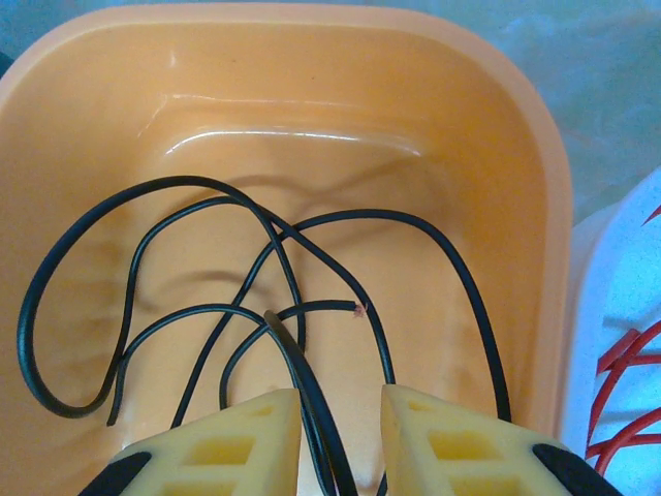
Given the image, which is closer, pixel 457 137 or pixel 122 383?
pixel 457 137

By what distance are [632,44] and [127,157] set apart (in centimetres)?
19.7

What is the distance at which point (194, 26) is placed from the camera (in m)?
0.10

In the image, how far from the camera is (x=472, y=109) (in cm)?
10.4

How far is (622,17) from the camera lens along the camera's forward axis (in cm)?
14.9

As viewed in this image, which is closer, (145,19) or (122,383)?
(145,19)

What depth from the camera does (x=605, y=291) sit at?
9.0 cm

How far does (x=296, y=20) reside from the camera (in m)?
0.10

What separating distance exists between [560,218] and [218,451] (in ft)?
0.28

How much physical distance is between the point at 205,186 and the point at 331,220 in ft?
0.16

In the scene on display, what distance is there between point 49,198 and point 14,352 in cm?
5.2

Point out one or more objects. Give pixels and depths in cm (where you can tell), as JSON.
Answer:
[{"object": "black cable", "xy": [367, 214]}, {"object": "orange tray", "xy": [310, 26], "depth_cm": 9.9}]

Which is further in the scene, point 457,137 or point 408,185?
point 408,185

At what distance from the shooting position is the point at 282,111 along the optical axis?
14.5 centimetres

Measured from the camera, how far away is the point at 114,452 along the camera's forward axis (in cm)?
17.3

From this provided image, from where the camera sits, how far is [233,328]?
0.546ft

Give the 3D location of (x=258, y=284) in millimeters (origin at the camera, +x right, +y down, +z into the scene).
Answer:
(-30, 15, 165)

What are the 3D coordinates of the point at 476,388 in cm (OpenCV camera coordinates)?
(5.3, 5.2, 14.8)
